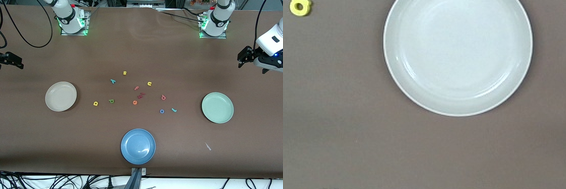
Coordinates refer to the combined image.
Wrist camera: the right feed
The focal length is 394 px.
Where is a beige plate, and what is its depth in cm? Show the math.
Pixel: (457, 41)
Endpoints: (382, 42), (533, 42)
Apparent size = 533 - 382 = 151 px
True size ≈ 20.1 cm
Distance from the camera = focal length × true size / apparent size = 394 × 20.1 / 151 = 52.4 cm
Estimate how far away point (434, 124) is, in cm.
57.0
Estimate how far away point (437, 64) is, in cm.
54.9
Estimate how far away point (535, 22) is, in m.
0.54
